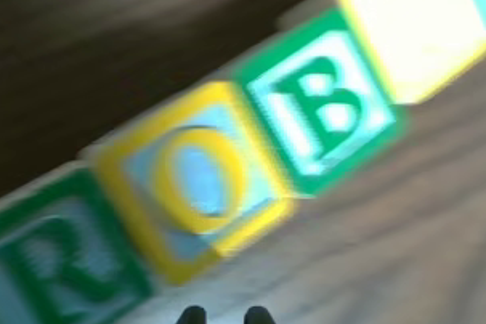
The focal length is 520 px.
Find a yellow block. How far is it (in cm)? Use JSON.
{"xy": [406, 2], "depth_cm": 11.2}
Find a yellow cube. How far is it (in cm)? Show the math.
Pixel: (193, 182)
Edge pixels: (152, 110), (235, 252)
Size in pixels = sqrt((235 - 152)**2 + (252 - 110)**2) = 164 px
True size ~ 3.1 cm
Depth = focal length * true size / size in pixels = 520 * 3.1 / 164 = 9.8 cm
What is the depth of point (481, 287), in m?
0.158
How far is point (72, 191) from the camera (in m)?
0.090
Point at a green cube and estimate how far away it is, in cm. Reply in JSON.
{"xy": [32, 263], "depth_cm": 8.8}
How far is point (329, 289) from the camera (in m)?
0.141
